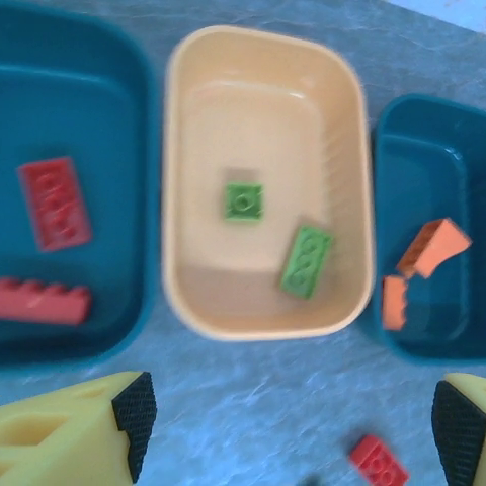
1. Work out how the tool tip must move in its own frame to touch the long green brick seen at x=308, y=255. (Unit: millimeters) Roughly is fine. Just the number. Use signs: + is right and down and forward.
[13, 97, 256]
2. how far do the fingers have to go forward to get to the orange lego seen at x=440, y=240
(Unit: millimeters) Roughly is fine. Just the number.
286
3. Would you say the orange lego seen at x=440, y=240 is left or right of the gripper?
right
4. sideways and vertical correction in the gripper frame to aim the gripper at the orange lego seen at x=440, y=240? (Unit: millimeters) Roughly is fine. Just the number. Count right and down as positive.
[144, 95]
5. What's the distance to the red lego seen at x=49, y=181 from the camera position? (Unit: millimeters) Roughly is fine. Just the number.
294
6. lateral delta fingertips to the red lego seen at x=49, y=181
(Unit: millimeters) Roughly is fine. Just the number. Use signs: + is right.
-183
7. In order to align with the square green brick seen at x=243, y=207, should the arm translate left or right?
left
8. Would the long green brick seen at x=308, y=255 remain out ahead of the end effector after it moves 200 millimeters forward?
Yep.
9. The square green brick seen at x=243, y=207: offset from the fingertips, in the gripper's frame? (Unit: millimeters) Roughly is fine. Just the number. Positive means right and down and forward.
[-44, 49, 253]
